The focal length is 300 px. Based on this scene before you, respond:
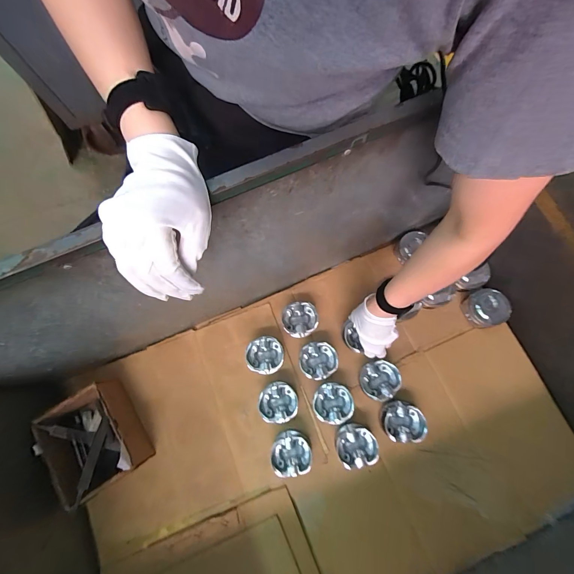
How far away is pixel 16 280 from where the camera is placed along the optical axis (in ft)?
0.980

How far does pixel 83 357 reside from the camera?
1.933 ft

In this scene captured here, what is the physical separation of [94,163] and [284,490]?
4.028 ft

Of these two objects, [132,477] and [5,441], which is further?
[132,477]

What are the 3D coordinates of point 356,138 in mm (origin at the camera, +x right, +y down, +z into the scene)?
(75, -159, 320)

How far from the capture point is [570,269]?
0.935m

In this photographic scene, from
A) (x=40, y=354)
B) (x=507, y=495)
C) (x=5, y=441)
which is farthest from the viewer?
(x=507, y=495)

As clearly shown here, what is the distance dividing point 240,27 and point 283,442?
64.7 centimetres

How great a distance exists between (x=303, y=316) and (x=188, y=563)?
0.559 metres

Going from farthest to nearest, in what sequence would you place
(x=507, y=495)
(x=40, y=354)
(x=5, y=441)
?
(x=507, y=495) → (x=5, y=441) → (x=40, y=354)

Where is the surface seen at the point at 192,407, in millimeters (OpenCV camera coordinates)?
(-217, 278, 688)

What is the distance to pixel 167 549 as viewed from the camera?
2.021 feet

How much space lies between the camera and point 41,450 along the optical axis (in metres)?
0.578

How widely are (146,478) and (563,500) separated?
2.832ft

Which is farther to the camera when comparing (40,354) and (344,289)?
(344,289)

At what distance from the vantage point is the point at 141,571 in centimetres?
59.5

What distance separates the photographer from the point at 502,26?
158 millimetres

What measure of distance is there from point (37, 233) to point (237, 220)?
3.591 feet

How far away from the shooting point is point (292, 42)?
19.8 cm

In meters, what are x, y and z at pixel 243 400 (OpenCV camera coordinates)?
(-0.100, 0.262, 0.688)

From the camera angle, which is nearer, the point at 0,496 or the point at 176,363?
the point at 0,496

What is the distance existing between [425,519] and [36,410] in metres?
0.834

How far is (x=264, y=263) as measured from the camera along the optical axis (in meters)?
0.541
